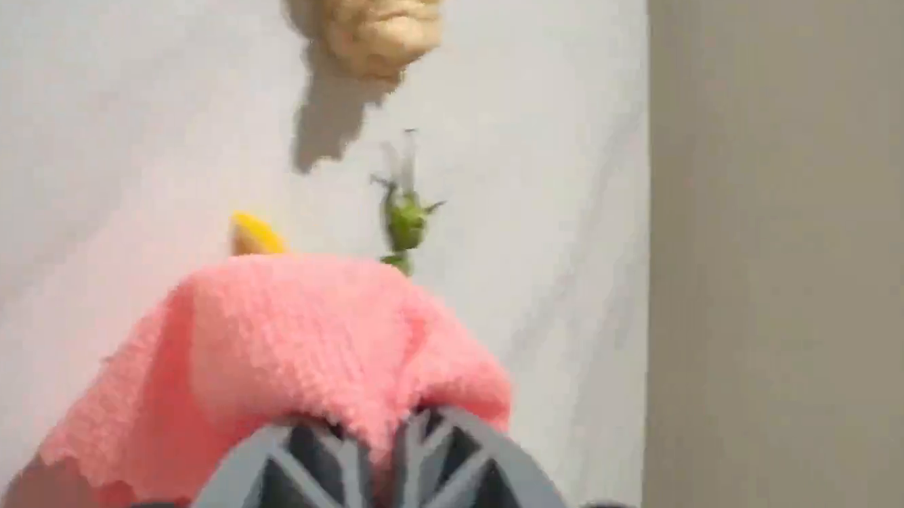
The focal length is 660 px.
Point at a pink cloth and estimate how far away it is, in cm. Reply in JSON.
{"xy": [266, 339], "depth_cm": 10.6}
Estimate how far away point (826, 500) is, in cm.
77.7
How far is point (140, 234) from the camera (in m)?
0.152
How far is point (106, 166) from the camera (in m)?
0.144
